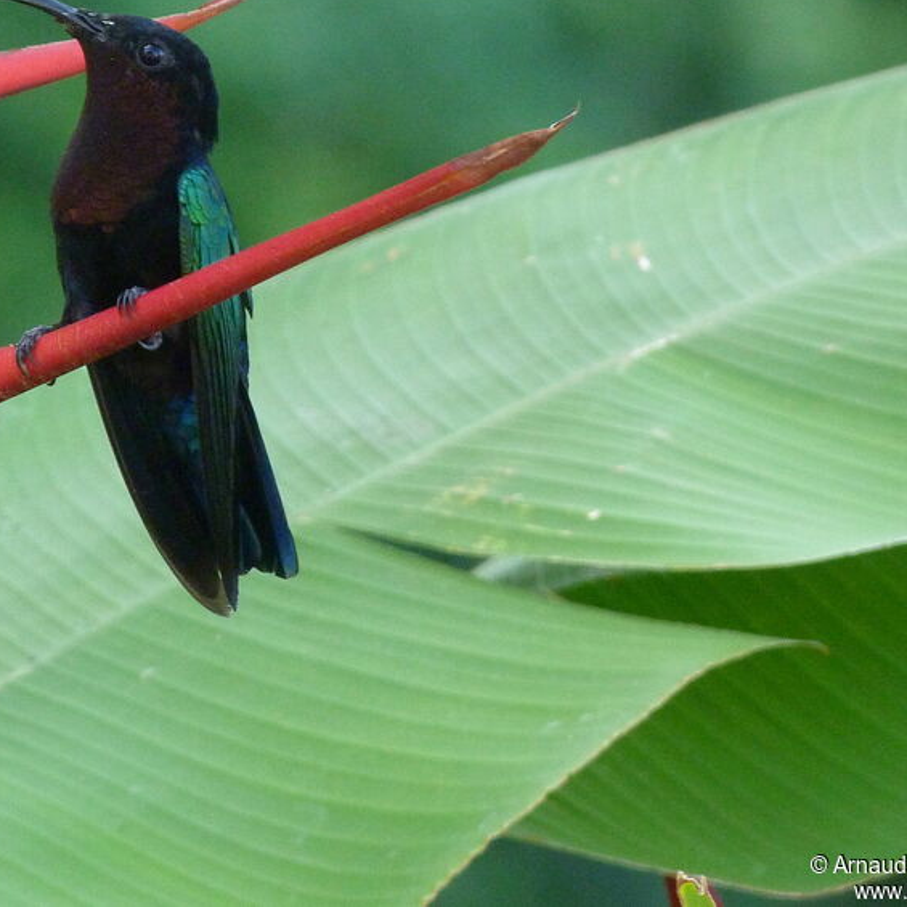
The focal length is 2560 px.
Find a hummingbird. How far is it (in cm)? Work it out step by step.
Location: (140, 248)
Edge pixels: (90, 12), (228, 614)
Apparent size = sqrt((228 - 90)**2 + (614 - 12)**2) = 618 px
Actual size ~ 9.3 cm
Distance from the camera = focal length * actual size / apparent size = 2560 * 9.3 / 618 = 38.5 cm
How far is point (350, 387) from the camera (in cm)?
57.9
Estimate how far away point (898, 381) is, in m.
0.557
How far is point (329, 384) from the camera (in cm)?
57.7
